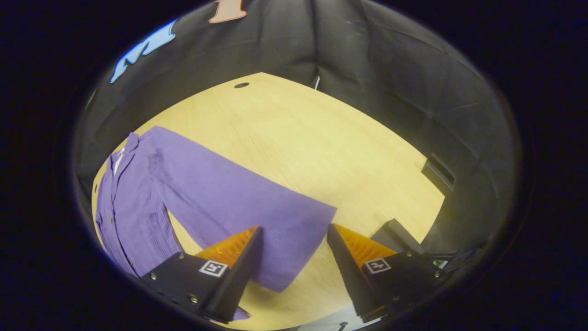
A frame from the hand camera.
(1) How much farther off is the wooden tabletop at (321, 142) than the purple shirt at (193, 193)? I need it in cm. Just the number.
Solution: 4.6
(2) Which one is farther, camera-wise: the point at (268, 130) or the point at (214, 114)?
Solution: point at (214, 114)
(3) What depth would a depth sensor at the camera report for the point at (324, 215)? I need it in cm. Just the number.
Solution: 14.0
